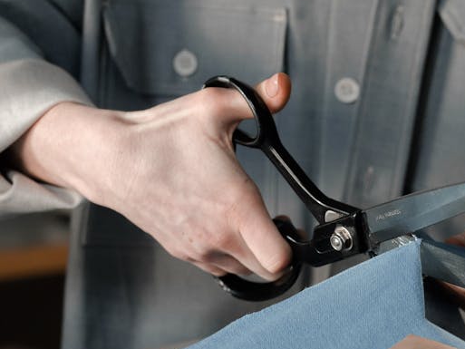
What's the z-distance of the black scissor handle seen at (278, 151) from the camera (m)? roughly 0.918 metres
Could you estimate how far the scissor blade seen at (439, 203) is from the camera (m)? roughly 0.844 metres
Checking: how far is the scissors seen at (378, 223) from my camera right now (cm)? roughly 86.5 centimetres
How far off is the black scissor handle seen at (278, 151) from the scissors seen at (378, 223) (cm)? roughly 8.6 centimetres
